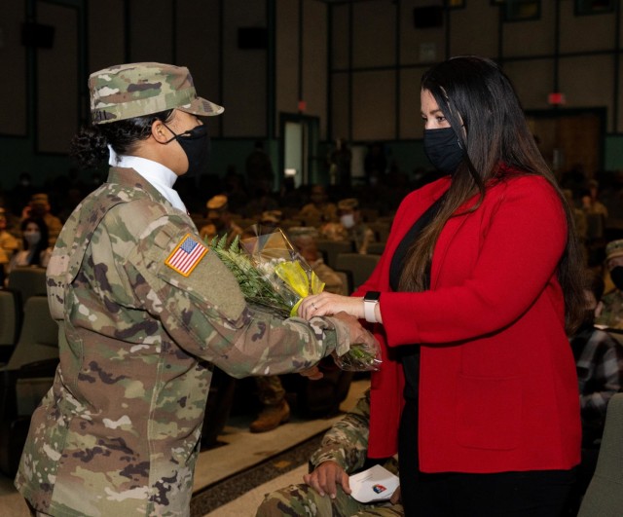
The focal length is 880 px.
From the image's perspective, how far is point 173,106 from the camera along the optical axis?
5.81ft

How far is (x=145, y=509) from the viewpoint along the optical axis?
5.60ft

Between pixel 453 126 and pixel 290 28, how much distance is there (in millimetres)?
20902

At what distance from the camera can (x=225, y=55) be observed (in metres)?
21.3

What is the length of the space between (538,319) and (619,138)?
20102mm

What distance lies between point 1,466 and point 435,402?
10.2 ft

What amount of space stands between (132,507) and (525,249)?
0.92 meters

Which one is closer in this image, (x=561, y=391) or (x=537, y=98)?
(x=561, y=391)

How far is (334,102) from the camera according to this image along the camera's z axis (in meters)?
24.0

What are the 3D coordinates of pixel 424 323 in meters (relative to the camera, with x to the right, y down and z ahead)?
(0.23, 0.13, 1.81)

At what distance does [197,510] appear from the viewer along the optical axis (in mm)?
4031

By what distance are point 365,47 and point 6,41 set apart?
32.2 feet

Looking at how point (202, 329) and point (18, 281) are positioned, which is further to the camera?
point (18, 281)

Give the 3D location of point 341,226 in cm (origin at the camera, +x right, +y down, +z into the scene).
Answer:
(37, -40, 1102)

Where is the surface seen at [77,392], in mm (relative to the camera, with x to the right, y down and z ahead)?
(-455, 261, 1710)

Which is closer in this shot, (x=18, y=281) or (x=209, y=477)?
(x=209, y=477)

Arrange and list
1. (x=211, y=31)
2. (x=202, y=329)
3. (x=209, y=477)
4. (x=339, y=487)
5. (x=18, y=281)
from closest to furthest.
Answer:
1. (x=202, y=329)
2. (x=339, y=487)
3. (x=209, y=477)
4. (x=18, y=281)
5. (x=211, y=31)

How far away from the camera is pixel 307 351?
5.97ft

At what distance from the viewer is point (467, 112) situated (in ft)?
6.06

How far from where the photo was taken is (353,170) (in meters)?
24.1

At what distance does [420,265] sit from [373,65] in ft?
73.1

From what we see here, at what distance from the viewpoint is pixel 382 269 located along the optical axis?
214 cm

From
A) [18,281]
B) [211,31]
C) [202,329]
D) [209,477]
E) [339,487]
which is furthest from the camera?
[211,31]
